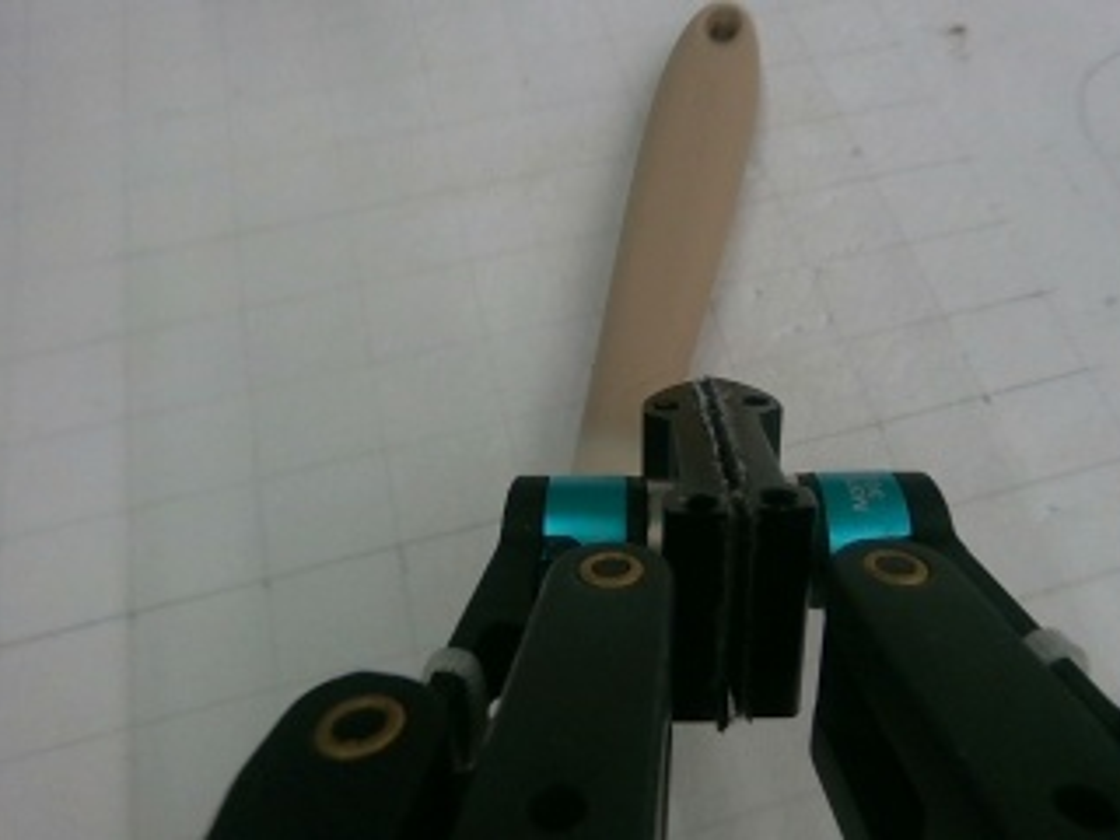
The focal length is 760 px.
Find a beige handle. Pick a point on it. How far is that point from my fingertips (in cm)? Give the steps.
Where the fingertips would meet: at (685, 477), depth ≈ 11.2 cm
Beige handle: at (701, 120), depth ≈ 16.8 cm
Forward = object depth - fingertip depth = 16.8 - 11.2 = 5.6 cm
Right of the fingertips ≈ 0.8 cm
Down from the fingertips ≈ -7.5 cm
Total distance = √(forward² + right² + down²) = √(5.6² + 0.8² + (-7.5)²) = 9.4 cm
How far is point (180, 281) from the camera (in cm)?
16.0
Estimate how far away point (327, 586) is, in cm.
13.5
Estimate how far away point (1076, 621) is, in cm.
13.4
